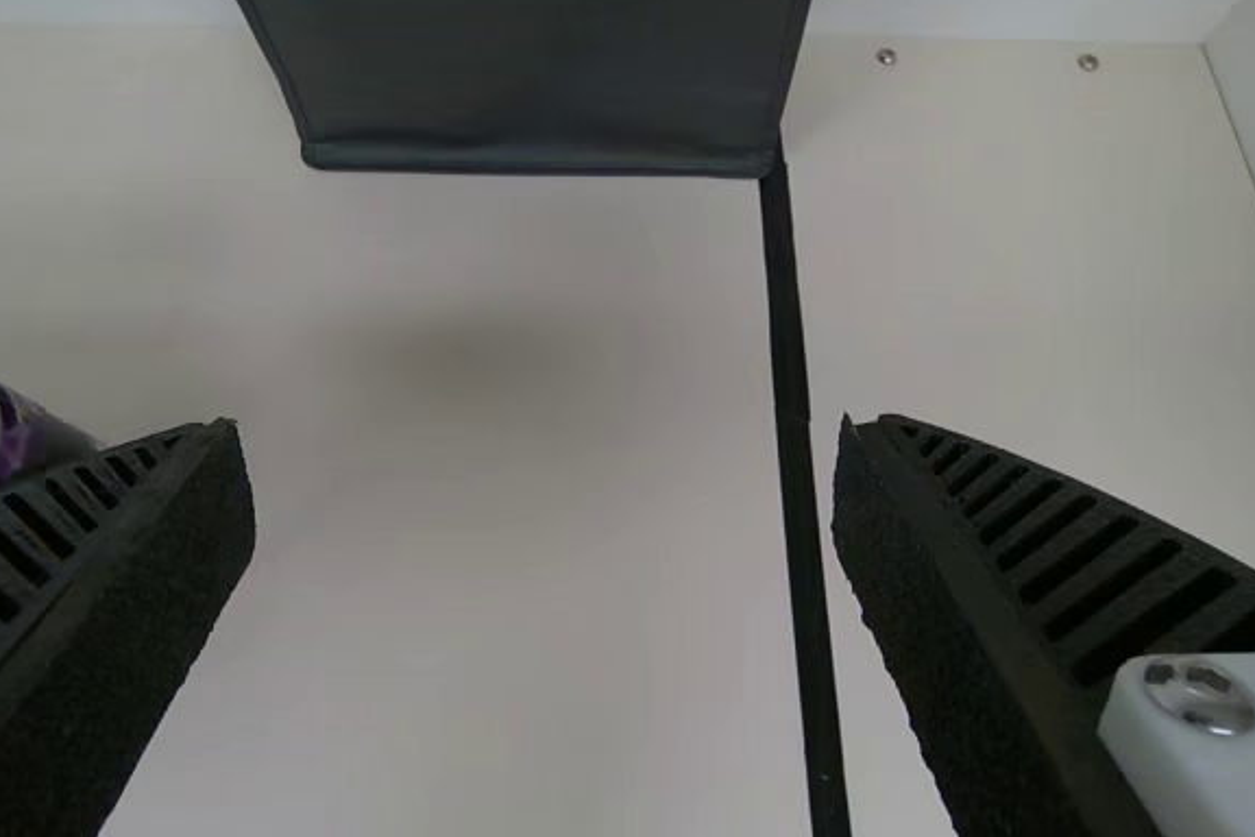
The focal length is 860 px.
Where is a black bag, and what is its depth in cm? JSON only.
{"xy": [513, 18], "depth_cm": 43.3}
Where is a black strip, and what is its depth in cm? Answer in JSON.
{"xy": [813, 615], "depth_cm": 42.5}
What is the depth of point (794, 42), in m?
0.456
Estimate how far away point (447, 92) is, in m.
0.484
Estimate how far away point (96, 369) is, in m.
0.476
